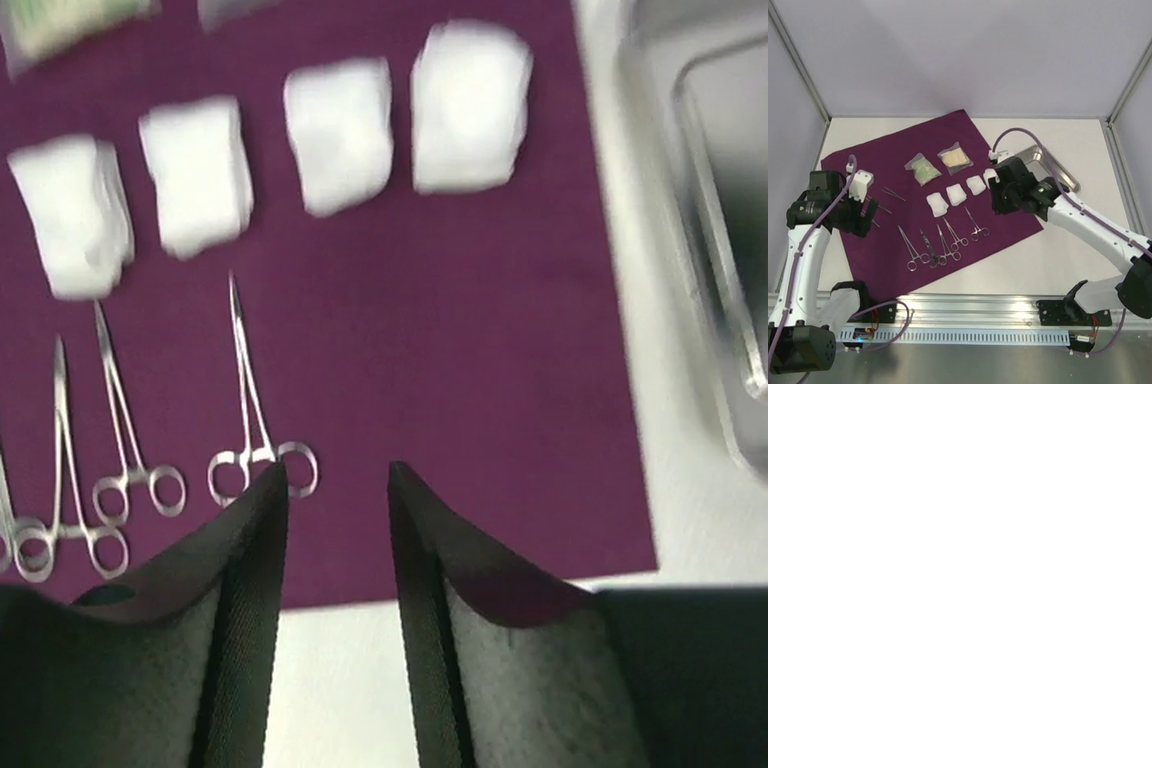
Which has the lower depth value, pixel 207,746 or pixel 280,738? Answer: Should be pixel 207,746.
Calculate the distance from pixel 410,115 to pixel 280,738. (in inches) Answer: It's about 13.8 in.
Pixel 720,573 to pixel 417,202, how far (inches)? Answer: I'd say 9.6 in.
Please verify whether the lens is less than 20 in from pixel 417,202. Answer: yes
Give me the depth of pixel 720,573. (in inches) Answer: 12.5 in from the camera.
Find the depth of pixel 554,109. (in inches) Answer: The depth is 12.5 in.
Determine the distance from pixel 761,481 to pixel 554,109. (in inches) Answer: My estimate is 8.4 in.
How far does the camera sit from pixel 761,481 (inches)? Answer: That's 12.4 in.
